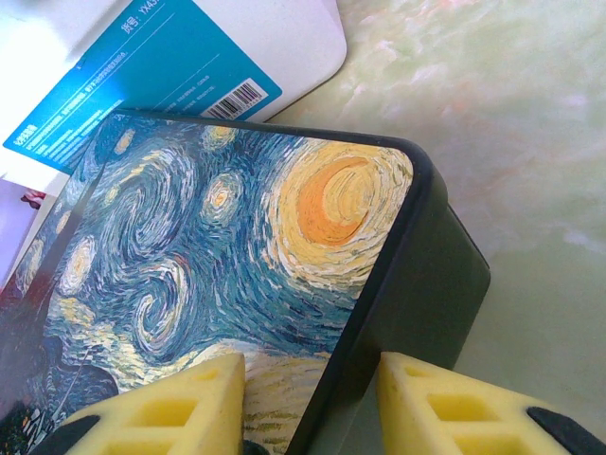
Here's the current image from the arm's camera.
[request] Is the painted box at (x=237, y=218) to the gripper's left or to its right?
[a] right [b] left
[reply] [b] left
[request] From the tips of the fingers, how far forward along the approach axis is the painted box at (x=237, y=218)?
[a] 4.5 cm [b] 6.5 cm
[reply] [a] 4.5 cm
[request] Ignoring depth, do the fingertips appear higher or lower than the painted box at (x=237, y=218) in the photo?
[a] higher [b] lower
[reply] [b] lower
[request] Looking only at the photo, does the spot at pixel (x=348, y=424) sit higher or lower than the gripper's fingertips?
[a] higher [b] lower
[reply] [b] lower
